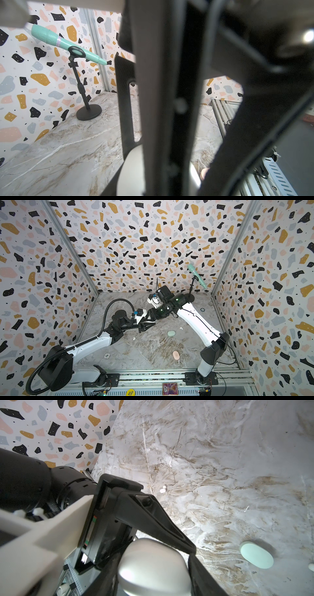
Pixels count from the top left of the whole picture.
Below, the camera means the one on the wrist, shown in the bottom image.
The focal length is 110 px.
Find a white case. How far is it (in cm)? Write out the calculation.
Position in the image: (153, 569)
Endpoints: (118, 566), (187, 566)
Size in the image = 187 - 118 = 69 px
Real size ≈ 5.2 cm
Distance from the camera = focal length * real size / size in the image = 110 * 5.2 / 69 = 8.3 cm
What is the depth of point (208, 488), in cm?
32.4
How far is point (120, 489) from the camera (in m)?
0.101
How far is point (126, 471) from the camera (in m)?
0.481
